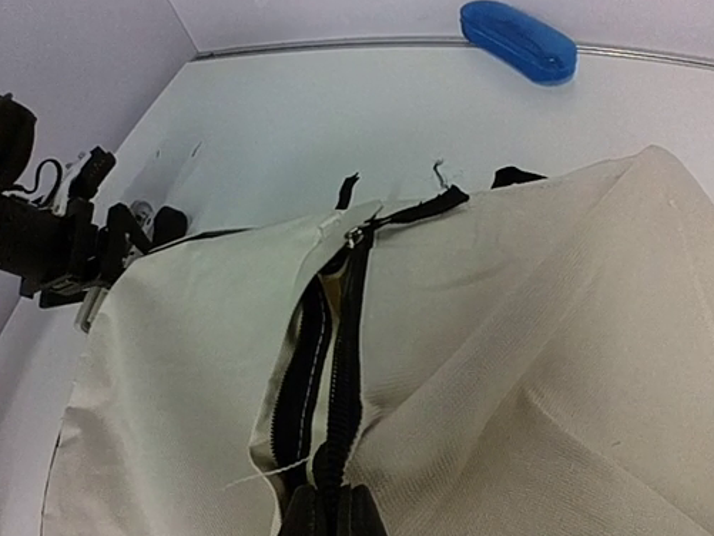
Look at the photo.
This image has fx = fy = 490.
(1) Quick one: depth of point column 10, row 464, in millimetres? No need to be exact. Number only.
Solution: 371
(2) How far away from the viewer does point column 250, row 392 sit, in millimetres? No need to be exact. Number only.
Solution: 211
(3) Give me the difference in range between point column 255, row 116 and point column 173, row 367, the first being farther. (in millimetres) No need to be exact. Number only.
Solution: 312
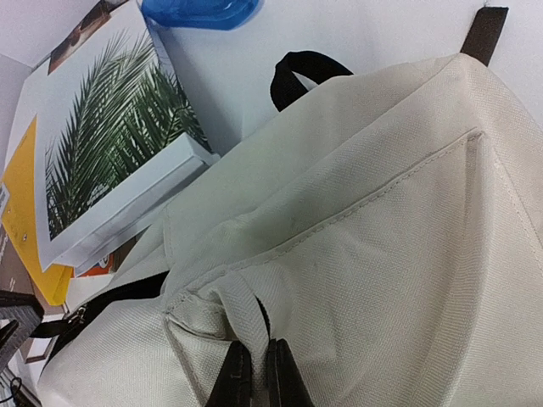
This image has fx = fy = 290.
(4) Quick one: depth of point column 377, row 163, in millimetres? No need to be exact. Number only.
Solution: 136
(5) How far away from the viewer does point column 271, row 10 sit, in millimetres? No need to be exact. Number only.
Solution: 242
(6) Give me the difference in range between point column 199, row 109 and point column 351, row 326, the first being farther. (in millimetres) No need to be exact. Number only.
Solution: 130
